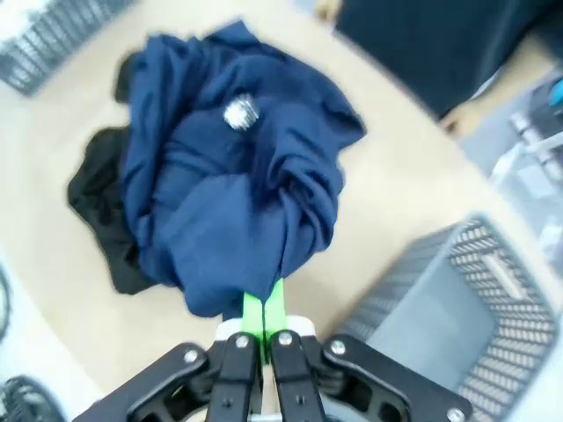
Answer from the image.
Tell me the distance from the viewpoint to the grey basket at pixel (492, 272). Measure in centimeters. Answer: 32.2 centimeters
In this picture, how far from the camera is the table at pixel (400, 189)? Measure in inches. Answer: 15.8 inches
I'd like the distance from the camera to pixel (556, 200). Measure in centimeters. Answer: 128.0 centimeters
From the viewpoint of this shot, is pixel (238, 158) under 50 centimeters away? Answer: Yes
